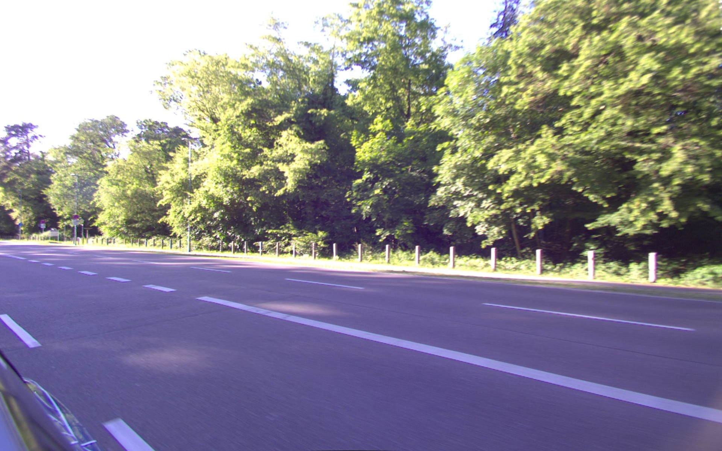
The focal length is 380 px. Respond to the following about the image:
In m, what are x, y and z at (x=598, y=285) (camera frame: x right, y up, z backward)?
(5.91, -1.45, -9.13)

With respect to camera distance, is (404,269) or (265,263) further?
(265,263)

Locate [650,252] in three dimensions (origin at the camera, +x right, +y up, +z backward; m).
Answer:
(10.65, -0.99, -13.54)

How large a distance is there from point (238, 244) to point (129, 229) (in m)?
21.5

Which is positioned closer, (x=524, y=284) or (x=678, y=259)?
(x=524, y=284)

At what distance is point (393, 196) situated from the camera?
2346 centimetres

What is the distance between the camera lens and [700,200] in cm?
980

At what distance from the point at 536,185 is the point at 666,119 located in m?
4.23

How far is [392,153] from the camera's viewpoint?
64.0 feet

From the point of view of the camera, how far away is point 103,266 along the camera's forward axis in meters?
14.7

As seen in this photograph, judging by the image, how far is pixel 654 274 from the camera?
11944 millimetres

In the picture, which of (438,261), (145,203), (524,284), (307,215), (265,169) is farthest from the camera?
(145,203)

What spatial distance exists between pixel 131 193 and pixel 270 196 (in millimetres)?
20540

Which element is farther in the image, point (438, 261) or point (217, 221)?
point (217, 221)

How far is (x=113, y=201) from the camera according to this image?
121 feet

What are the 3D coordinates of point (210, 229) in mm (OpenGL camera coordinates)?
(-11273, -415, -29238)

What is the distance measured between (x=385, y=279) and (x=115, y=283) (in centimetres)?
723

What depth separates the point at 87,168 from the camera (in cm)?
5217

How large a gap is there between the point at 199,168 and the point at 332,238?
457 inches

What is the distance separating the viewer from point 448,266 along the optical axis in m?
15.3

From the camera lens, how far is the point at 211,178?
89.7 feet

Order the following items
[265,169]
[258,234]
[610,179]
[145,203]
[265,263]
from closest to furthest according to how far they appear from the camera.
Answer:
1. [610,179]
2. [265,263]
3. [265,169]
4. [258,234]
5. [145,203]

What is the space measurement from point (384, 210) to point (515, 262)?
661 centimetres
